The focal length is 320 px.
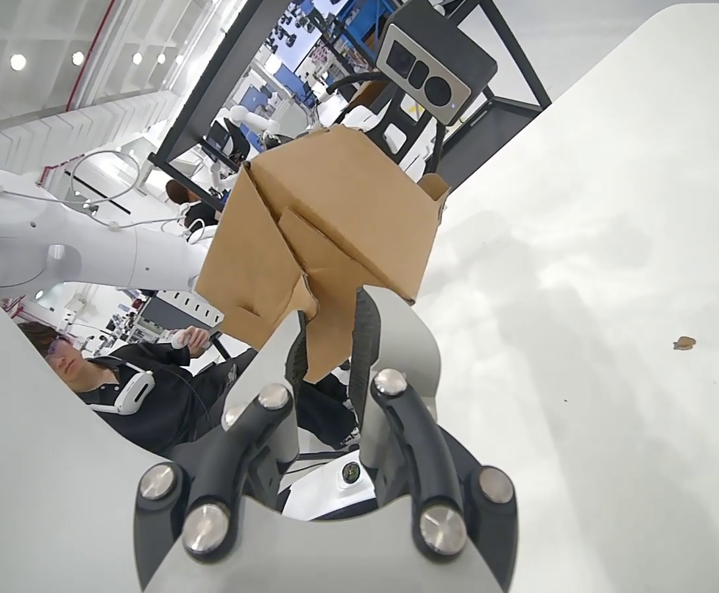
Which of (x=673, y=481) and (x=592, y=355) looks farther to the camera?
(x=592, y=355)

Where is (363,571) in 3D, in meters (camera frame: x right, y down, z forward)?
(0.001, 0.048, 0.055)

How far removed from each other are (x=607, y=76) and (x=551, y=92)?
52.00 inches

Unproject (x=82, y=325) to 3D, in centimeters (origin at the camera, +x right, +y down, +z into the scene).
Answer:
(-270.3, 29.9, 289.7)

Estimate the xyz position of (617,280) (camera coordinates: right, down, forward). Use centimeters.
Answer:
(23.4, -1.3, 29.6)

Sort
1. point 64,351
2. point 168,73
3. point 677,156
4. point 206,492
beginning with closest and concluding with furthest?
1. point 206,492
2. point 677,156
3. point 64,351
4. point 168,73

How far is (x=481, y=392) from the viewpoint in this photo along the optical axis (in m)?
0.332

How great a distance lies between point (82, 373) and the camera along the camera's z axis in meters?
0.817

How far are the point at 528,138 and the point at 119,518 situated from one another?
0.685 m

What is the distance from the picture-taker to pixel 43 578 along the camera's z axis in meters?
0.214

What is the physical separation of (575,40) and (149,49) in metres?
5.199

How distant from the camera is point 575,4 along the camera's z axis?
169.5cm

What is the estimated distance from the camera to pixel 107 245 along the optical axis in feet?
1.224

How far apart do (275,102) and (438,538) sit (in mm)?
4288

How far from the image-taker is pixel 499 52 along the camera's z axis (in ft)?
6.665

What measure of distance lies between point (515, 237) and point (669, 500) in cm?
29.3

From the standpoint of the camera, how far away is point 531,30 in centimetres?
191.4

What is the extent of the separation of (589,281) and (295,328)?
1.047 feet

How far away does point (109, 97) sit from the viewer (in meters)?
4.038

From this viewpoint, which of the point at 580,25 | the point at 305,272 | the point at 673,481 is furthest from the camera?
the point at 580,25

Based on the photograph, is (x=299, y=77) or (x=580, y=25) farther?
(x=299, y=77)

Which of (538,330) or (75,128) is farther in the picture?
(75,128)

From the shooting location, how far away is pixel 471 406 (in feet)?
1.086
